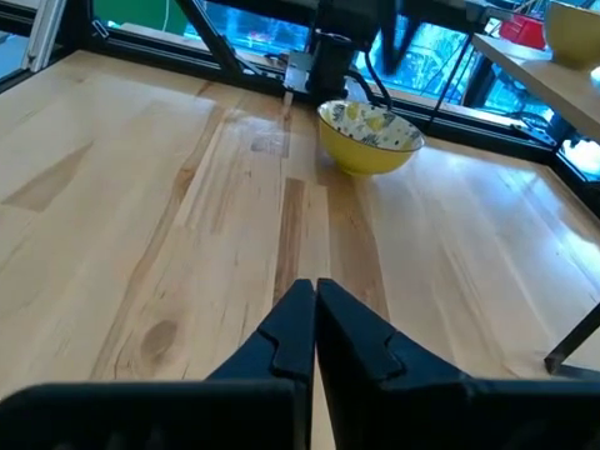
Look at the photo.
Question: Is point (241, 264) set back farther from the camera than point (221, 146)?
Answer: No.

Question: What's the camera's distance to point (433, 349) in centimetres?
Answer: 29.0 centimeters.

Question: What is the depth value of point (84, 35) in centimetres?
Answer: 54.0 centimeters.

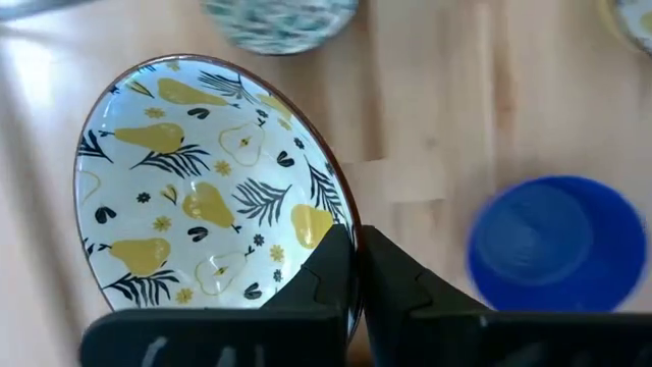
Question: Is point (56, 309) set back farther from the camera than point (117, 192)?
Answer: Yes.

Question: What's the camera's distance to point (503, 197) in centimetres?
Answer: 28.1 centimeters.

Question: What is the depth value of point (627, 195) in centimetres?
Answer: 26.2 centimeters.

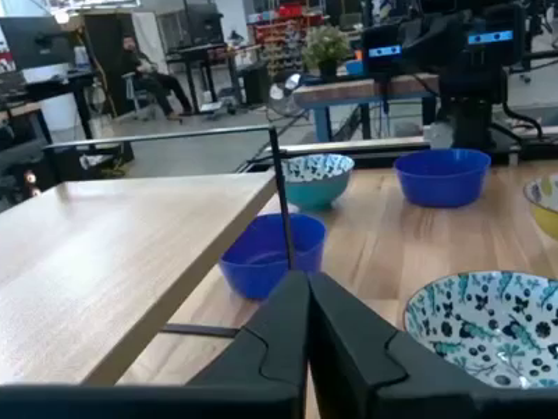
Question: Is point (106, 223) set back farther from the camera than point (170, 80)?
Answer: No.

Question: What's the camera's distance to point (18, 162) in centimetres?
Answer: 337.7 centimeters.

Question: What is the depth value of point (537, 313) in centimetres?
Answer: 30.8 centimeters.

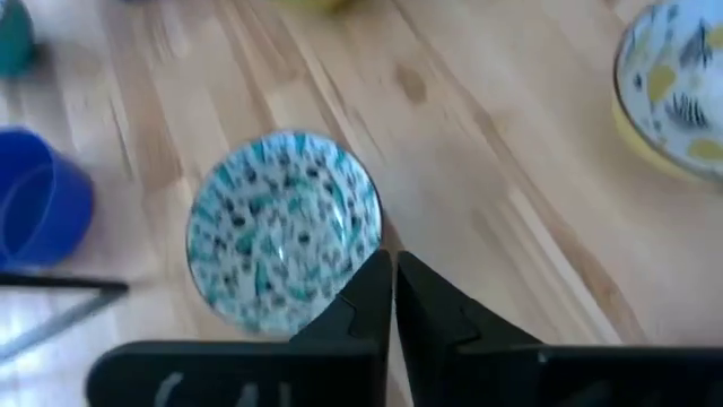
Question: Is point (699, 322) set back farther from the camera than point (119, 207)?
Answer: No.

Question: What's the camera's distance to point (536, 159) in centimetres?
Answer: 25.4 centimeters.

Question: What is the depth value of point (240, 111) in centimetres?
Answer: 31.0 centimeters.

